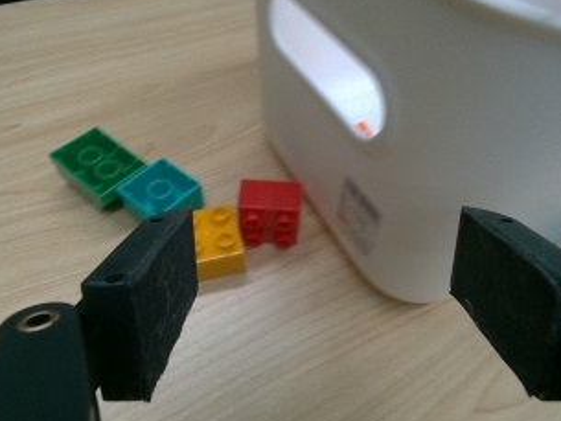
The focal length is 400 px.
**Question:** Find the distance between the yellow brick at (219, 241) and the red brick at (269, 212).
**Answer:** Roughly 2.8 cm.

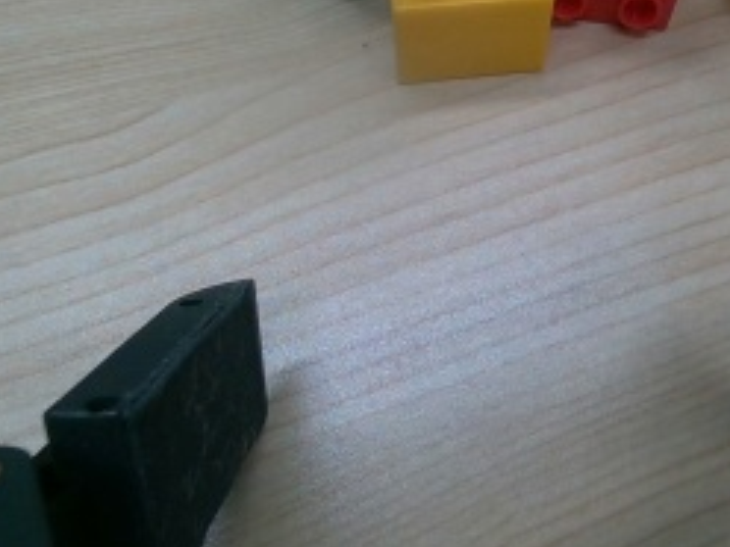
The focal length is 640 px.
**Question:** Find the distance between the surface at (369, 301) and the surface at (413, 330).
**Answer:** Roughly 1.0 cm.

